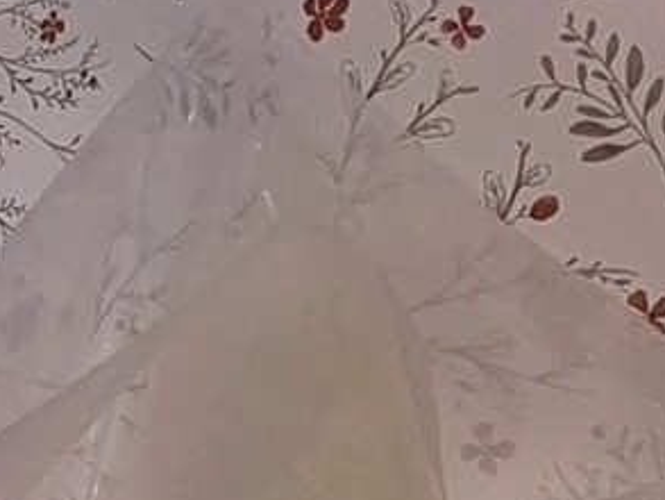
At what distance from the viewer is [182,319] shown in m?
0.249

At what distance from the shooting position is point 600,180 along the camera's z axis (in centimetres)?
19.0

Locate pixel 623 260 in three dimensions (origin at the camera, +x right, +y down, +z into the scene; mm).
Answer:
(73, 4, 186)

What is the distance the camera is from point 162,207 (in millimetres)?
256

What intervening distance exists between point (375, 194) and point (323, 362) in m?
0.051

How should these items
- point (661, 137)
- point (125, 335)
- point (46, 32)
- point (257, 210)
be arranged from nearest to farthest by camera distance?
point (661, 137)
point (257, 210)
point (125, 335)
point (46, 32)

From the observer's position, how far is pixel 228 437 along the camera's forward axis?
9.28 inches

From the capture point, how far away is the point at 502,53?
0.667ft

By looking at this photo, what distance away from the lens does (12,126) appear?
29.8 centimetres

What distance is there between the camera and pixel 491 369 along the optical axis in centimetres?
20.1

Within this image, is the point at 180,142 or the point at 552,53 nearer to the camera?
the point at 552,53

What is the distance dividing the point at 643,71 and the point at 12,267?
0.240 meters

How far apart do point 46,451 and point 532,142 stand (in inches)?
7.87

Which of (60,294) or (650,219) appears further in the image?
(60,294)

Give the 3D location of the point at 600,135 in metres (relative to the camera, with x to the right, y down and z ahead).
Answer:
(0.069, -0.028, 0.190)

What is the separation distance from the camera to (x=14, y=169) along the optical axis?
29.5cm

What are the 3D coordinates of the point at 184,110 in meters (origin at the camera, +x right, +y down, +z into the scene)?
(-0.050, -0.047, 0.254)

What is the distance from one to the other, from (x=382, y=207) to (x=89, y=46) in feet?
0.457

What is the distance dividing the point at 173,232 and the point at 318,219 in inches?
2.16

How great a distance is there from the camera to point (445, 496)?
0.669ft

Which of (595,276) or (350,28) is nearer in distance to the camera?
(595,276)

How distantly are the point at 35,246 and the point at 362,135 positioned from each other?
5.61 inches

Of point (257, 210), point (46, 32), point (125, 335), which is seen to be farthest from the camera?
point (46, 32)
